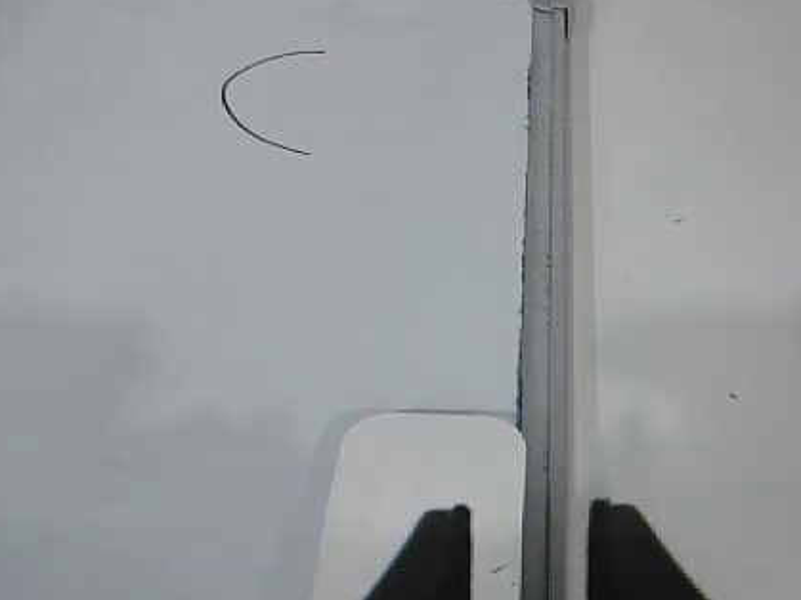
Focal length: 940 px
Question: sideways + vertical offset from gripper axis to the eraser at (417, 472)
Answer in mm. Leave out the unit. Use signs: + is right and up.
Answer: -32, -85

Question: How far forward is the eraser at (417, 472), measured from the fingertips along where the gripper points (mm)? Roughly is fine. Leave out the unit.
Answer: 167

